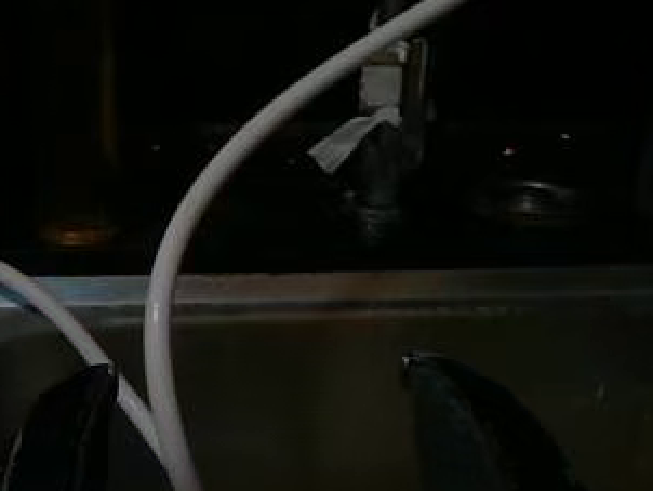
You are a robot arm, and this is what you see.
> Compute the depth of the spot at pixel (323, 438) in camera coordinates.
Along the camera's viewing axis, the spot at pixel (323, 438) is 53.0 cm out.
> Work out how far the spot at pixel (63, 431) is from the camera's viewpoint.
The distance from the camera to the spot at pixel (63, 431) is 8.4 cm.
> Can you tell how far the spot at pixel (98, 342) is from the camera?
Looking through the camera, the spot at pixel (98, 342) is about 47.6 cm away.
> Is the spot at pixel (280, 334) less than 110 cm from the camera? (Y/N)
Y
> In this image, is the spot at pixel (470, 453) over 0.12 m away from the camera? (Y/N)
N
